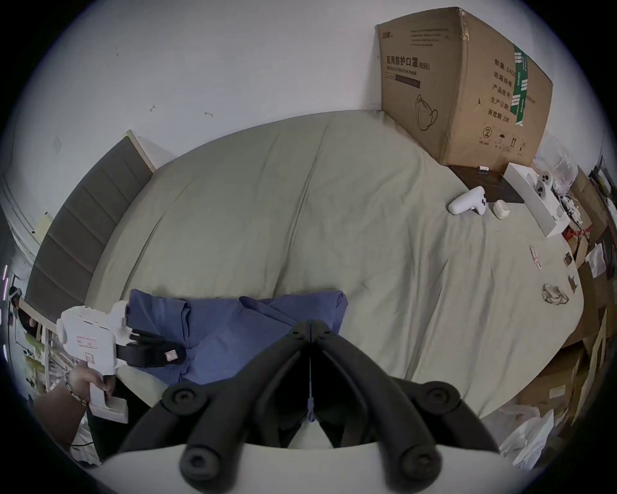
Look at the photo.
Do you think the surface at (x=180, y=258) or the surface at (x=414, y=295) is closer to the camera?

Going with the surface at (x=414, y=295).

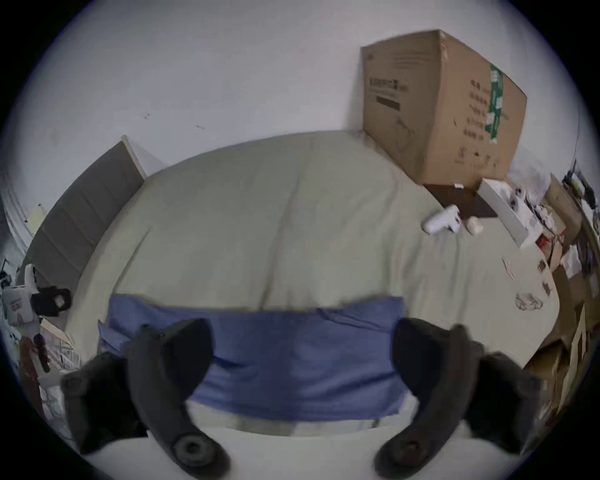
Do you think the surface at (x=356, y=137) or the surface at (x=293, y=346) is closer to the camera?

Going with the surface at (x=293, y=346).

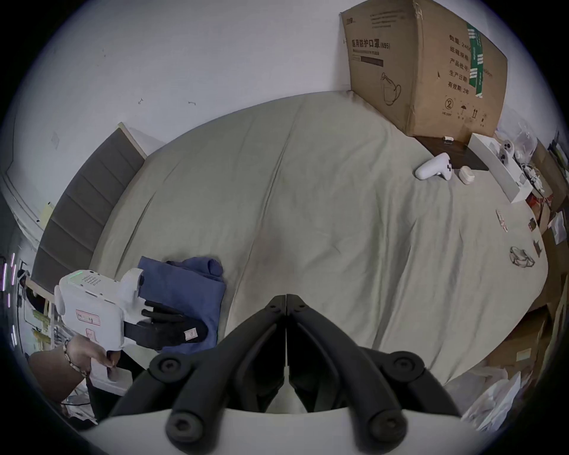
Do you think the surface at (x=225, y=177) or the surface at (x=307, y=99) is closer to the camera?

Going with the surface at (x=225, y=177).

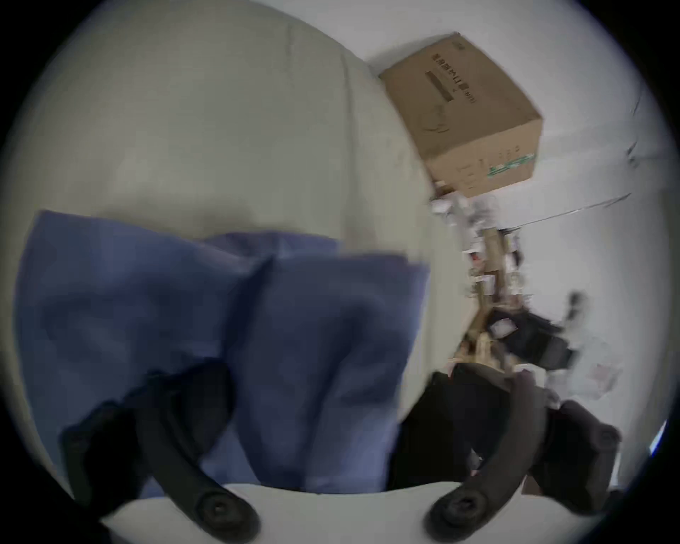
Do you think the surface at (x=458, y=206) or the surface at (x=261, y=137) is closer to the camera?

Going with the surface at (x=261, y=137).

